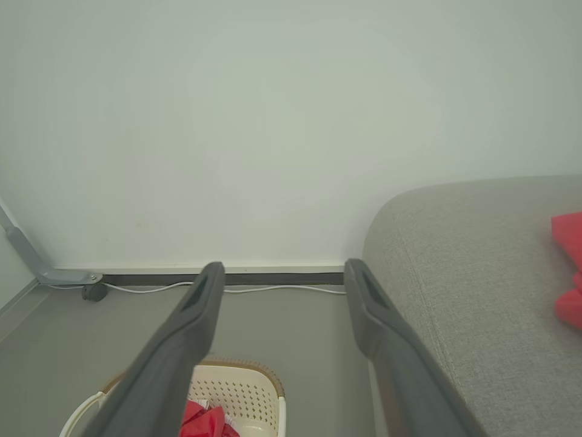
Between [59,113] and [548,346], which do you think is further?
[59,113]

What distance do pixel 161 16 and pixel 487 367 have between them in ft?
2.22

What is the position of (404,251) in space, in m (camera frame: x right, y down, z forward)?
(0.141, 0.041, 0.375)

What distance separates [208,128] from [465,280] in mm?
543

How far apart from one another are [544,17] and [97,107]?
0.83 meters

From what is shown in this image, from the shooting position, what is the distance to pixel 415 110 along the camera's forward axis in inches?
22.71

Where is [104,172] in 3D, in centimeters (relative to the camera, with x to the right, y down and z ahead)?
(-45.2, -11.3, 71.0)

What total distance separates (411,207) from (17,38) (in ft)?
2.62

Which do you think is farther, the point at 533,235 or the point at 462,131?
the point at 462,131

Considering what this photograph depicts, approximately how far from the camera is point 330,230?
737 mm

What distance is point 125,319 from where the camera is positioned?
30.43 inches

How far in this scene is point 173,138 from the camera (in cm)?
65.0

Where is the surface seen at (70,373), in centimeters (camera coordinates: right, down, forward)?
(-51.8, 36.2, 64.0)

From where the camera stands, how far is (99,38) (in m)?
0.56

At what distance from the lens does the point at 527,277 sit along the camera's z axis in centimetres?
26.9

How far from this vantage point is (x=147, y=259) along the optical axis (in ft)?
2.79

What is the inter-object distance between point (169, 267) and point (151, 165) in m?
0.31

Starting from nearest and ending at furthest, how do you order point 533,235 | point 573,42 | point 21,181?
point 533,235 → point 573,42 → point 21,181

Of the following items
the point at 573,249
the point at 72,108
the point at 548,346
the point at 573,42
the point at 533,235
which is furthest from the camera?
the point at 72,108

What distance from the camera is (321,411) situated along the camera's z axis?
0.52m

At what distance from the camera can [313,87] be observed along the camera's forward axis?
57.3cm

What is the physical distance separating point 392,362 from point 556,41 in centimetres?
67.1

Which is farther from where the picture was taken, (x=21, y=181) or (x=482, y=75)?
(x=21, y=181)
